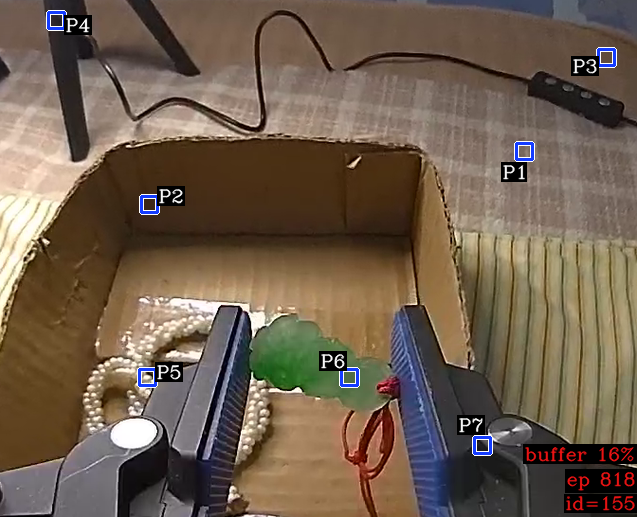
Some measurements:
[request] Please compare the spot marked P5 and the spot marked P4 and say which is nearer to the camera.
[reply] The spot marked P5 is closer to the camera.
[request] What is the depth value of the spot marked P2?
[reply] Estimated at 29.3 cm.
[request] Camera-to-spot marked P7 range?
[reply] About 7.9 cm from the camera.
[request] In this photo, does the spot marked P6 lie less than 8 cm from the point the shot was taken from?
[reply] No.
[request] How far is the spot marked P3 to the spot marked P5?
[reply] That's roughly 40.3 cm.
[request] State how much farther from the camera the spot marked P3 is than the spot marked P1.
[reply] 6.3 cm farther.
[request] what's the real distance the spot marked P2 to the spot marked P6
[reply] Close to 20.4 cm.
